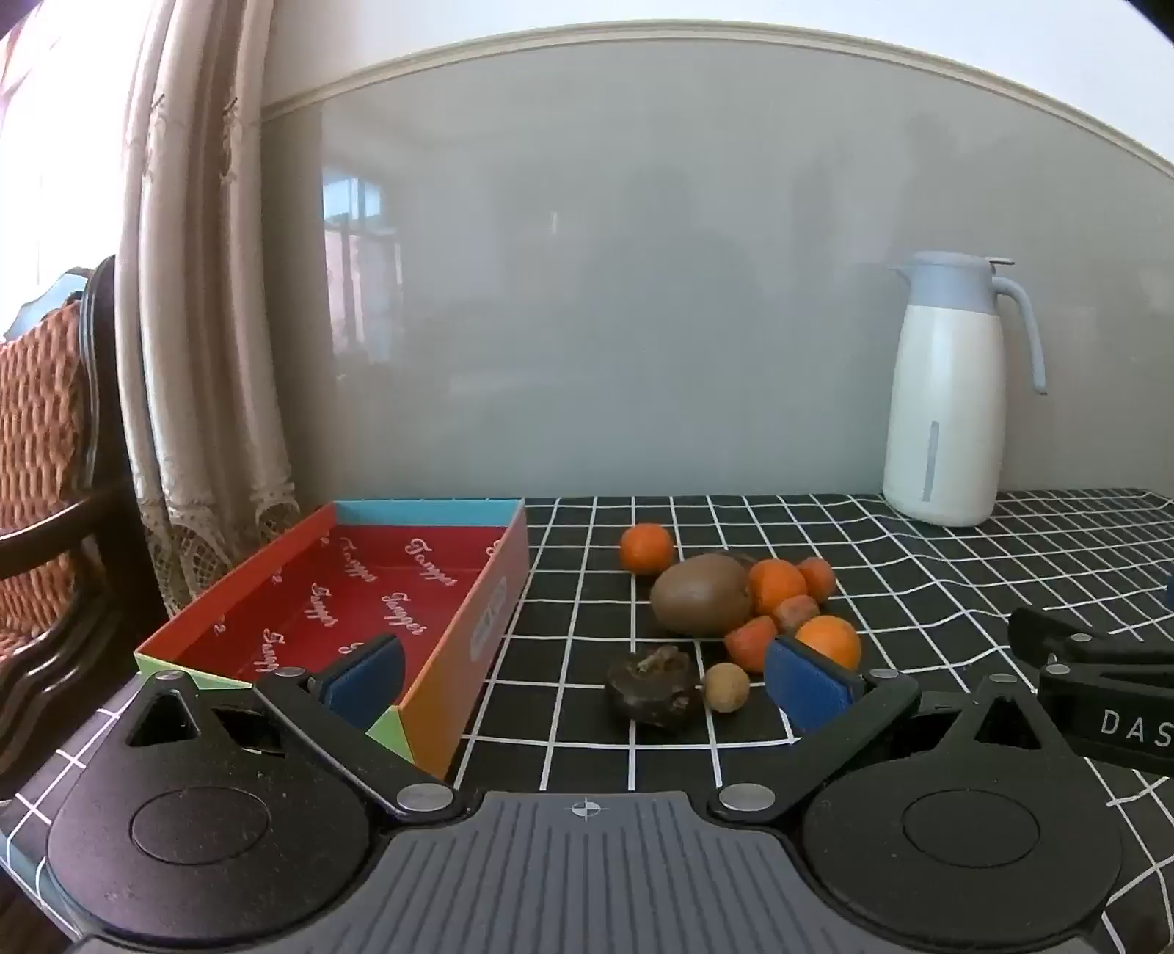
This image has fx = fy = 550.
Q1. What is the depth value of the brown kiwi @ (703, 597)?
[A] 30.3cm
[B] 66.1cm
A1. A

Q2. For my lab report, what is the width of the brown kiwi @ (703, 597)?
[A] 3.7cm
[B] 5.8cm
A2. B

